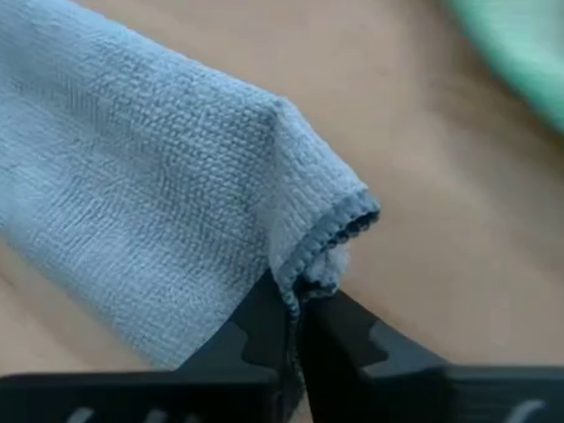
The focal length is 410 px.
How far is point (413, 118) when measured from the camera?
11.6 cm

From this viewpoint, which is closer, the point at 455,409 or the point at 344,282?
the point at 455,409

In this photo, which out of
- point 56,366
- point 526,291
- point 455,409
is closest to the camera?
point 455,409

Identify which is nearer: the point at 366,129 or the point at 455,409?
the point at 455,409

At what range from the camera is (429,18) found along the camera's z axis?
11.9 cm

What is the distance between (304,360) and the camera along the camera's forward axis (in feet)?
0.29

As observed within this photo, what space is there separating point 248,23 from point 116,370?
0.384 ft

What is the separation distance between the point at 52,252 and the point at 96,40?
0.07 metres

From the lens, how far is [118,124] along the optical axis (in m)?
0.12

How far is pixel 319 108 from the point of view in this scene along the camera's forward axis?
0.12m

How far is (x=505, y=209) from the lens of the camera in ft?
0.35

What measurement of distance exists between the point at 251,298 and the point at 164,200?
0.170 ft

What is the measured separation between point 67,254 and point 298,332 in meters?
0.08

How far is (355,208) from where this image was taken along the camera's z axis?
0.10 metres

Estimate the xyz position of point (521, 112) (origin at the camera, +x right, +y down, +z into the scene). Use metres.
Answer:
(0.062, -0.026, 0.111)

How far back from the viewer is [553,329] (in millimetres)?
102

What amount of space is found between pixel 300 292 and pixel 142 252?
2.18 inches

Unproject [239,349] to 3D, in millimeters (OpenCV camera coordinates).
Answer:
(-7, 21, 63)

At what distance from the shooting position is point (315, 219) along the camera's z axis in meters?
0.09

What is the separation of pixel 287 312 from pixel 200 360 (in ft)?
0.08

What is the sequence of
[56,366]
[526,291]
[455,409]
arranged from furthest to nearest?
[56,366] → [526,291] → [455,409]

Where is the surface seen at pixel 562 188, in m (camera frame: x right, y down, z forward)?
(0.070, -0.006, 0.106)
